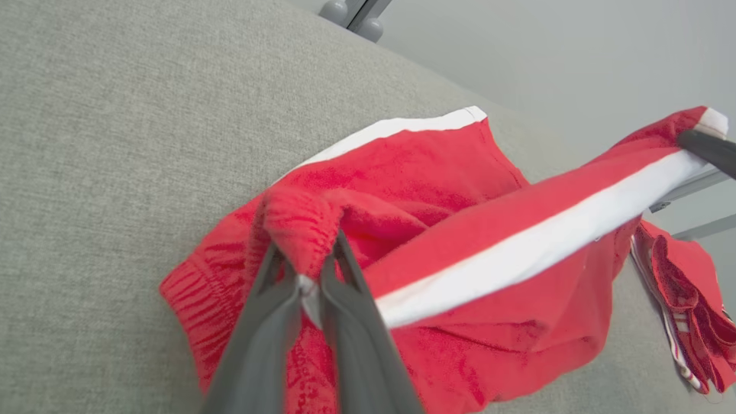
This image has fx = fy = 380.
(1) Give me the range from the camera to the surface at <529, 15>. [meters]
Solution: 0.628m.
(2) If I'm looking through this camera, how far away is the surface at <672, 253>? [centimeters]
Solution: 39.5cm.
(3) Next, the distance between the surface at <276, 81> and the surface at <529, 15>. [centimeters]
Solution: 55.8cm.
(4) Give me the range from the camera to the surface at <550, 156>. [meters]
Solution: 0.415m.
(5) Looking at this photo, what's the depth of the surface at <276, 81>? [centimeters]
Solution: 22.7cm.
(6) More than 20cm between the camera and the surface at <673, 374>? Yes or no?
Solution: Yes.
